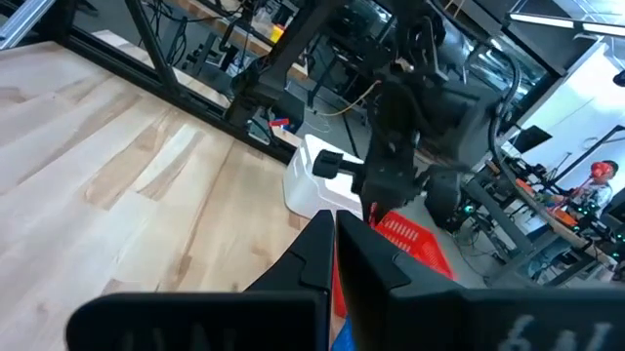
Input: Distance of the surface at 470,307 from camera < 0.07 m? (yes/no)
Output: Yes
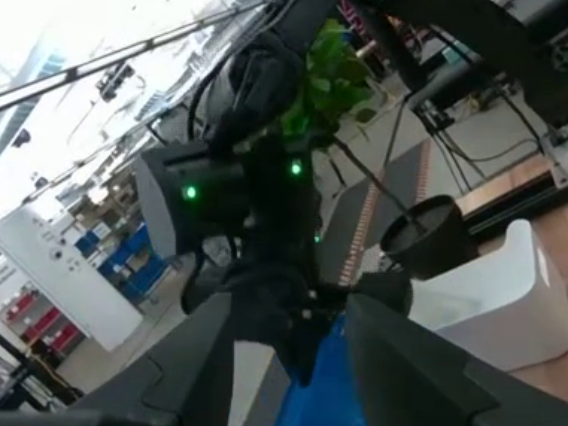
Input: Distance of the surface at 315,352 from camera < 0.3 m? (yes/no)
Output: No
